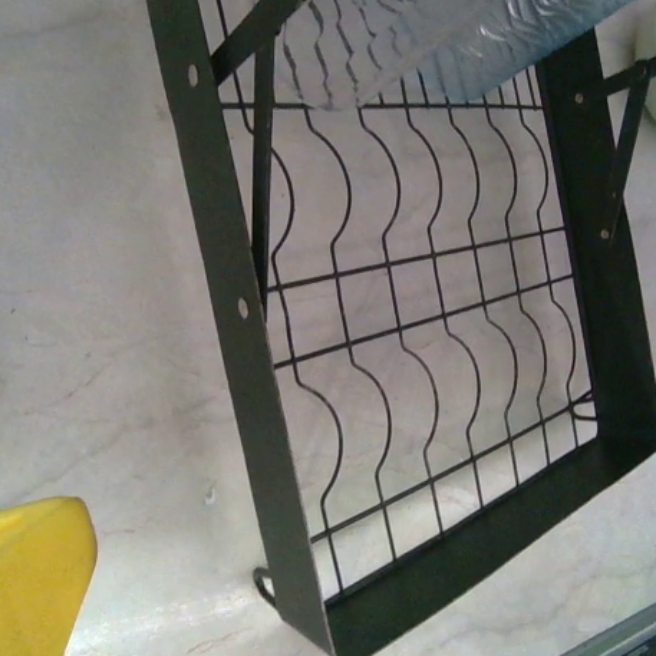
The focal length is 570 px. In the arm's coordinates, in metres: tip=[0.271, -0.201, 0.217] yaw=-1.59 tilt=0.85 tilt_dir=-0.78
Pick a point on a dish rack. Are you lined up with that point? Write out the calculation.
Dish rack: pixel (425, 289)
Where the gripper would land if lowered straight down: (100, 438)
Error right in the picture: about 0.188 m
Error up in the picture: about 0.083 m
Picture right, in the arm's axes = (cos(yaw), sin(yaw)) = (cos(-1.59), sin(-1.59)) = (-0.019, -1.000)
Picture up, in the arm's axes = (-sin(yaw), cos(yaw)) = (1.000, -0.019)
Move = error right * picture right + error up * picture up = 0.188 * (-0.019, -1.000) + 0.083 * (1.000, -0.019) = (0.079, -0.190) m
Goal = tip + move = (0.271, -0.201) + (0.079, -0.190) = (0.350, -0.391) m
Distance to move = sqrt(0.079^2 + (-0.190)^2) = 0.206 m
Lined up (within 0.02 m)? 0.206 >= 0.02, so no
